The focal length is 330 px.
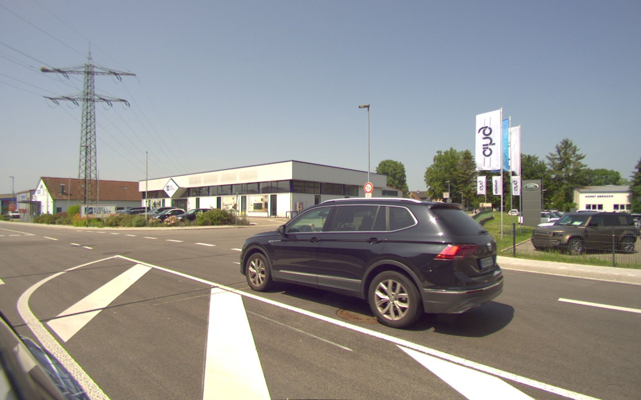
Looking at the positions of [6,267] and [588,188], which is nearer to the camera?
[6,267]

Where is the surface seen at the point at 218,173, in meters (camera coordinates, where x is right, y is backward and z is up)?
(-13.96, -47.95, 3.60)

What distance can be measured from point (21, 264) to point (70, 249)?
325cm

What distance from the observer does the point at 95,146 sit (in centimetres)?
6388

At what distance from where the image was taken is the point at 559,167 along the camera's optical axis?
76.4 metres

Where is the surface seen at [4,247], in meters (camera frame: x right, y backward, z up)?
(-11.27, -12.06, -1.73)

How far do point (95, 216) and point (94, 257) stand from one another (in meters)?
29.3

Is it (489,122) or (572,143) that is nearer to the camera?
(489,122)

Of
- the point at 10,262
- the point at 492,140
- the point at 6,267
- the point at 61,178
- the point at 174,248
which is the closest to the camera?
the point at 6,267

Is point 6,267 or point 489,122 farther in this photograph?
point 489,122

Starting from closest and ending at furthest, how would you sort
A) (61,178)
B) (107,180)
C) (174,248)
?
(174,248) < (61,178) < (107,180)

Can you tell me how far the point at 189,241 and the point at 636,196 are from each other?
3350 inches

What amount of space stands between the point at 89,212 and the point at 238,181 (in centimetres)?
1696

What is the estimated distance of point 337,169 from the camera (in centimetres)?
4461

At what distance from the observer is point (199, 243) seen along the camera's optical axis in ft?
46.0

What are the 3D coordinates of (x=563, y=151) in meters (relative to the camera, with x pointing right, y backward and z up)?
(56.37, -75.89, 10.51)

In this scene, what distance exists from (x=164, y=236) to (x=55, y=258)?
9407 millimetres

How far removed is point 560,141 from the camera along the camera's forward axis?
76.8 metres

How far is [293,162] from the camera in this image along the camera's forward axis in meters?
38.3

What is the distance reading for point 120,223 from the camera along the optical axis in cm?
2961

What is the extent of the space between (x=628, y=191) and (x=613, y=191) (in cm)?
231

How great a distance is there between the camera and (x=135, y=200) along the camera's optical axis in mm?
74560

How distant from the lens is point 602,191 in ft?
224
